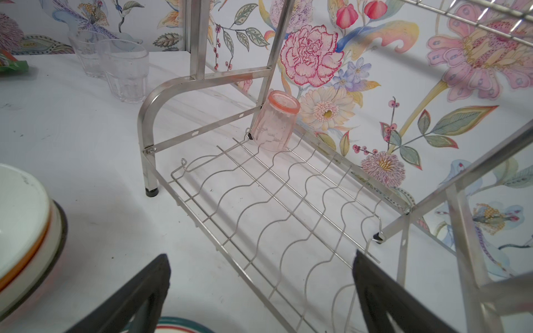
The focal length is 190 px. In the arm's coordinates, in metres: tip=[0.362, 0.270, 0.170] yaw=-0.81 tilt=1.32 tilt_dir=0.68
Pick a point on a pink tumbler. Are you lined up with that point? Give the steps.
Pink tumbler: pixel (274, 123)
Going straight down, the gripper lands at: (213, 326)
Gap right in the picture ≈ 0.046 m
Gap up in the picture ≈ 0.228 m
Picture right, in the arm's axes = (cos(yaw), sin(yaw)) = (cos(-0.81), sin(-0.81)) = (0.689, -0.724)
Picture up, in the arm's axes = (-sin(yaw), cos(yaw)) = (0.724, 0.689)
Move = gap right · picture right + gap up · picture up = 0.046 · (0.689, -0.724) + 0.228 · (0.724, 0.689) = (0.197, 0.124) m
Goal = tip + move = (0.362, 0.270) + (0.197, 0.124) = (0.559, 0.394) m
Distance to move = √(0.197² + 0.124²) = 0.233 m
Lined up (within 0.02 m)? 0.233 ≥ 0.02, so no
